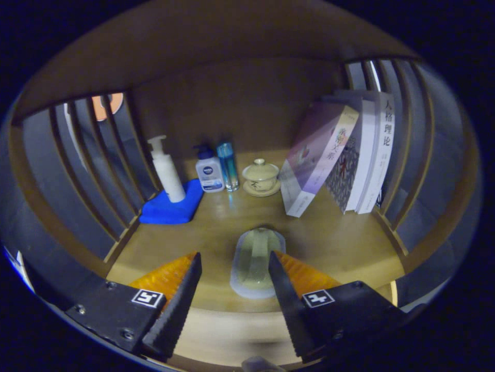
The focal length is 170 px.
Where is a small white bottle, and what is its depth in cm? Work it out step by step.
Position in the image: (208, 166)
Endpoints: (196, 171), (220, 165)
Size in the image = √((220 − 196)² + (171 − 165)²) = 25 px
Physical size ≈ 5.9 cm
Distance from the camera = focal length × physical size / size in the image = 170 × 5.9 / 25 = 40.1 cm
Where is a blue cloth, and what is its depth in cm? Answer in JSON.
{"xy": [164, 212], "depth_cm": 33.5}
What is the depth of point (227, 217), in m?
0.332
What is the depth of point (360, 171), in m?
0.219
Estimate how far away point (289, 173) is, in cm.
34.2
